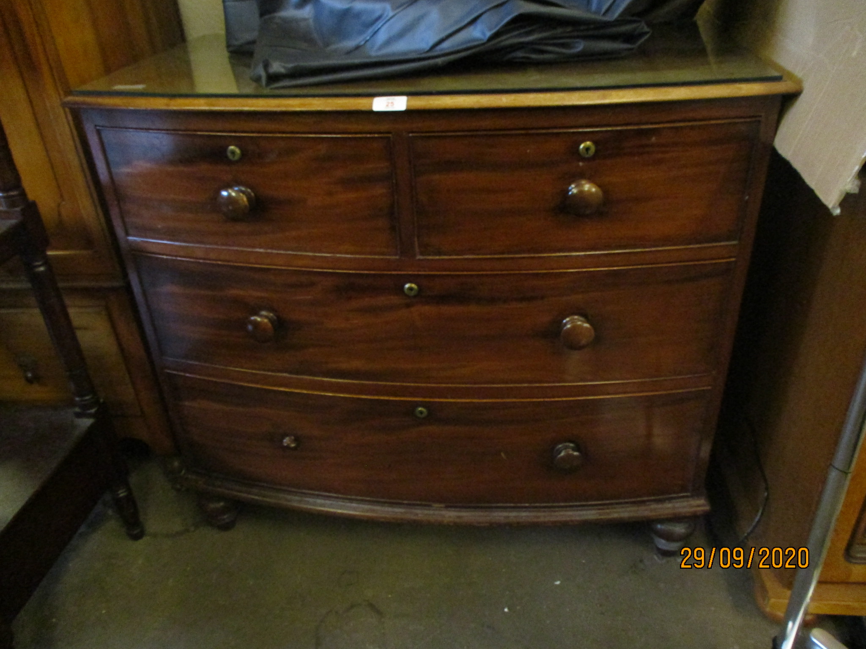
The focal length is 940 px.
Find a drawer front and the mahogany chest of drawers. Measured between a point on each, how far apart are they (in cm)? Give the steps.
Drawer front: pixel (440, 320), depth ≈ 153.7 cm
Mahogany chest of drawers: pixel (442, 291), depth ≈ 150.7 cm
Offset in the image plane ≈ 4.7 cm
Depth offset = 153.7 - 150.7 = 3.0 cm
Distance = √(offset in the image plane² + depth offset²) = √(4.7² + 3.0²) = 5.6 cm
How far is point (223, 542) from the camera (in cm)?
192.7
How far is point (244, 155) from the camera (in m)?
1.448
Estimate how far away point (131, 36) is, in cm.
177.5
